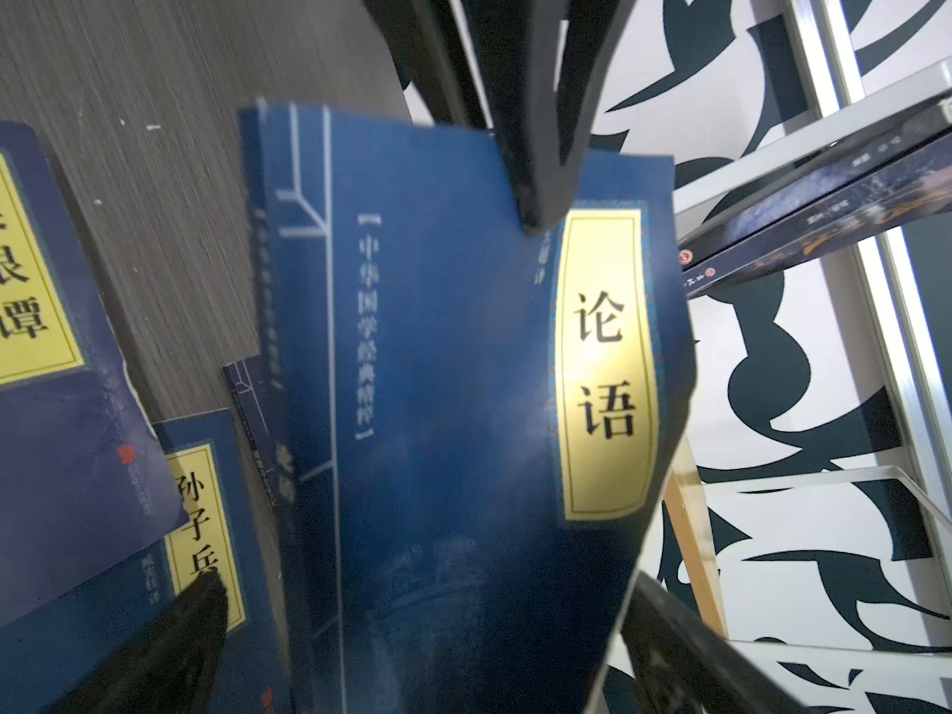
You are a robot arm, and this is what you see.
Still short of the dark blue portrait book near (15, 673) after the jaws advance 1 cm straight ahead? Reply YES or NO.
YES
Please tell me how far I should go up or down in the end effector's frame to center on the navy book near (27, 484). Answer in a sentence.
The TCP, moving up or down in the gripper frame to center on the navy book near (27, 484), needs to go 2.1 cm down.
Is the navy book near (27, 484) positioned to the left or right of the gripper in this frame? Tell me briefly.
From what I can see, left.
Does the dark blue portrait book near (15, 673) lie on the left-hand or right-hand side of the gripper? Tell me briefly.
Left!
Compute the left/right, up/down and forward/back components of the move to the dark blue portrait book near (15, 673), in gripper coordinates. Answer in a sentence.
It's 15.0 cm to the left, 7.6 cm down and 2.3 cm forward in the gripper's frame.
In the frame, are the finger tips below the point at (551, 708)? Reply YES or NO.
NO.
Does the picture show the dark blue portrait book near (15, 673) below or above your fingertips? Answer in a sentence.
In the picture, the dark blue portrait book near (15, 673) is below the fingertips.
